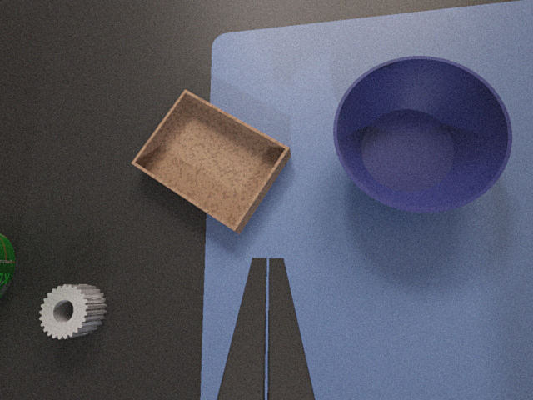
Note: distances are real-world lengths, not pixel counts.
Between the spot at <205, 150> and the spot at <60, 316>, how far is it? 147 mm
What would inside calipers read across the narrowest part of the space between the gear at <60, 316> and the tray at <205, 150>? 85 mm
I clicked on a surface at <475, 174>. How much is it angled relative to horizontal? 59°
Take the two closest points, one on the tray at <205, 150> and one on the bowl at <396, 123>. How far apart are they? 33 mm
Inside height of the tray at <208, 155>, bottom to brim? 13 mm
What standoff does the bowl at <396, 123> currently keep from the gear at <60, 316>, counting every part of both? 180 mm
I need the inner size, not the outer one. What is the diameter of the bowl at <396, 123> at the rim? 94 mm
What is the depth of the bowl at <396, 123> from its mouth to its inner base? 30 mm
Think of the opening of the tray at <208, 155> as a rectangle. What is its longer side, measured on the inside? 87 mm
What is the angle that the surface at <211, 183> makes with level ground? 0°
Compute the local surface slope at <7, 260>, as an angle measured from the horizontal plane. 76°
